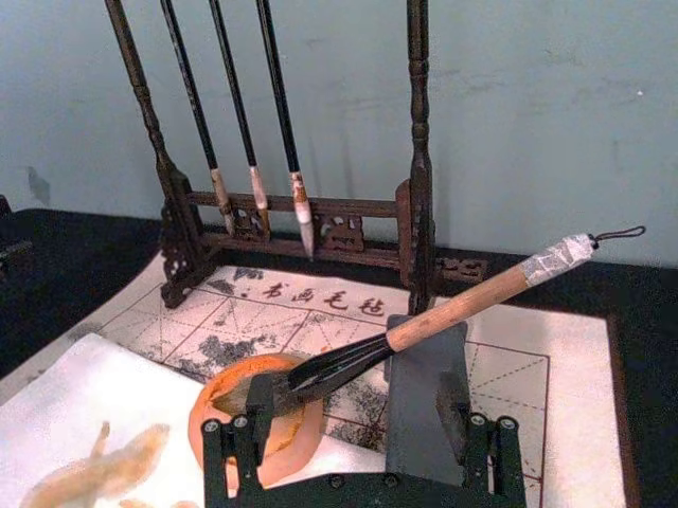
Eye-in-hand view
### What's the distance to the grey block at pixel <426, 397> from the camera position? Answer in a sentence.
The range from the camera to the grey block at pixel <426, 397> is 0.223 m.

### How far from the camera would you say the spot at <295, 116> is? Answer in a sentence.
Seen from the camera, the spot at <295, 116> lies at a depth of 0.462 m.

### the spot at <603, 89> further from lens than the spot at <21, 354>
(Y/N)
N

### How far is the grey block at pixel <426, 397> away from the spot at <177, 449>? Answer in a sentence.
Taking depth into account, the grey block at pixel <426, 397> and the spot at <177, 449> are 0.178 m apart.

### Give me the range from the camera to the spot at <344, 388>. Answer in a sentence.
The distance from the camera to the spot at <344, 388> is 0.306 m.

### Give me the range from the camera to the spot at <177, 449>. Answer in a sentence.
As far as I can tell, the spot at <177, 449> is 0.284 m from the camera.

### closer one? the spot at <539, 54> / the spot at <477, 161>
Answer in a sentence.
When the spot at <539, 54> and the spot at <477, 161> are compared by distance to the camera, the closer is the spot at <539, 54>.

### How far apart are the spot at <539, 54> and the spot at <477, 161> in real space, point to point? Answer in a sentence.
In the real scene, the spot at <539, 54> and the spot at <477, 161> are separated by 0.103 m, point to point.

